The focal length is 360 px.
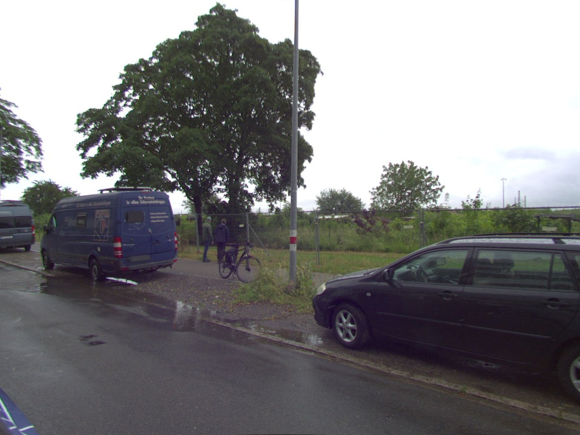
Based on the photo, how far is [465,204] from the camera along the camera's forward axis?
1891cm

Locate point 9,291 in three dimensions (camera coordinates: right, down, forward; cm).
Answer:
(-701, 181, 894)

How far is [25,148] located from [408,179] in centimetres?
5456

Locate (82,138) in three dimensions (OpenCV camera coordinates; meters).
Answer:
(-15.05, -5.56, 26.00)

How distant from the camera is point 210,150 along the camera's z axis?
22.5 meters

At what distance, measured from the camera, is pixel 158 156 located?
25.8 m

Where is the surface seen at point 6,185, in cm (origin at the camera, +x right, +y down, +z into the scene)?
(-2541, -280, 3202)

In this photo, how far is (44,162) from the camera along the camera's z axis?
31.1 meters

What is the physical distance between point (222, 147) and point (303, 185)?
9.78 meters

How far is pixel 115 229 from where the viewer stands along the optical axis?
32.1 ft

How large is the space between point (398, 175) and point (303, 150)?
150 ft

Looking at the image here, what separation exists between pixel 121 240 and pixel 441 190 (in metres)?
63.6

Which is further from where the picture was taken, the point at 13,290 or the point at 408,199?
the point at 408,199

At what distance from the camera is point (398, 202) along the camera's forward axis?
2661 inches

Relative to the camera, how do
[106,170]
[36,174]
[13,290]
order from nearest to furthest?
[13,290], [106,170], [36,174]

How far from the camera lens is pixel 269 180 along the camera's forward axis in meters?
25.6

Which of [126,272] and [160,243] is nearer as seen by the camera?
[126,272]

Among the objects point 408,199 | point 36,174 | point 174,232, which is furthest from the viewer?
point 408,199

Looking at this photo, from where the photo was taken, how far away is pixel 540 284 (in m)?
4.73

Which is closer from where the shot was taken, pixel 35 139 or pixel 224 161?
pixel 224 161

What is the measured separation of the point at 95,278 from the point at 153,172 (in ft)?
43.2

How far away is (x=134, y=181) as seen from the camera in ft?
74.4

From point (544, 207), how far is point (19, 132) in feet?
113
